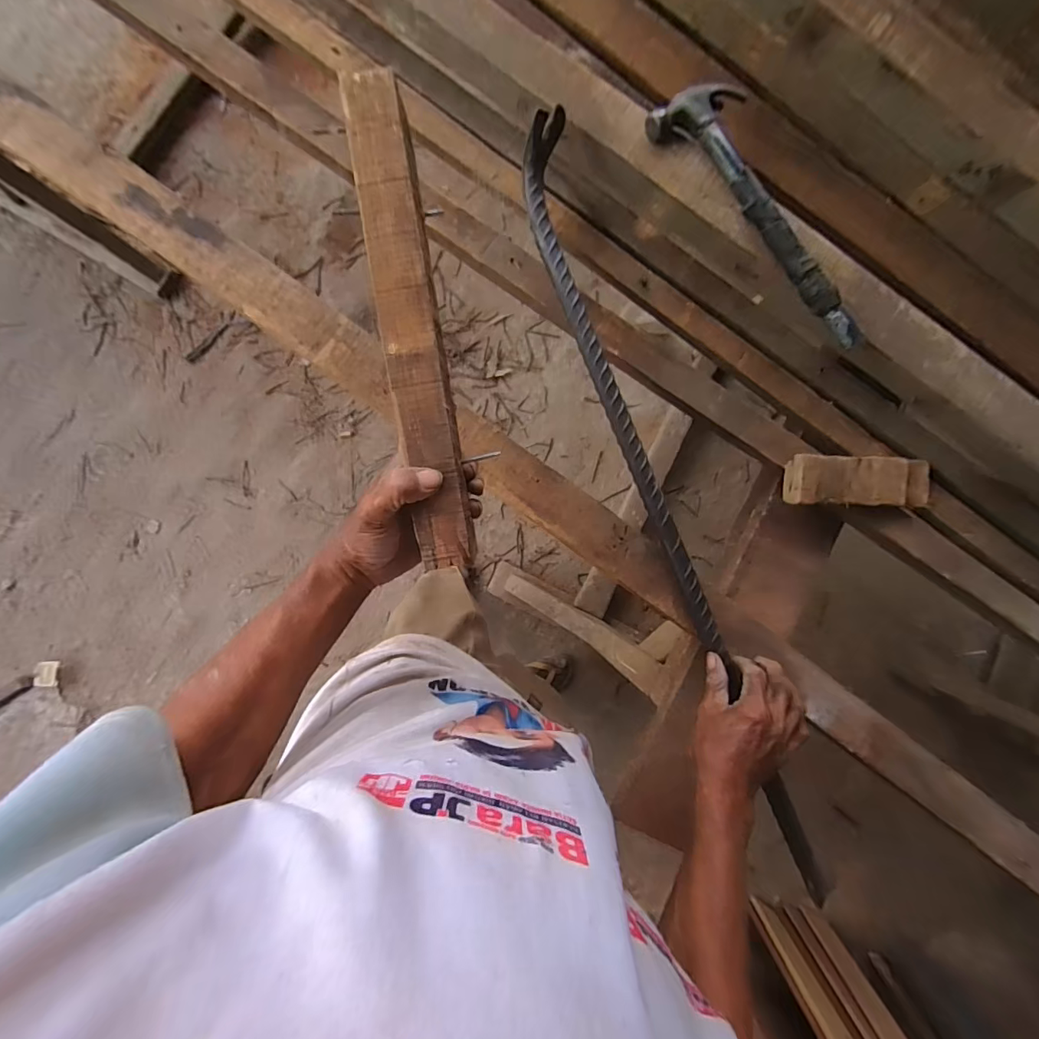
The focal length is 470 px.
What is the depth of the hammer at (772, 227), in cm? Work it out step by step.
Opposite edges: (648, 112), (862, 341)
True span across the line of sight ≈ 34.8 cm
Span in pixels = √((862 − 648)² + (341 − 112)²) = 313 px
Depth = focal length × true span / span in pixels = 470 × 34.8 / 313 = 52.3 cm
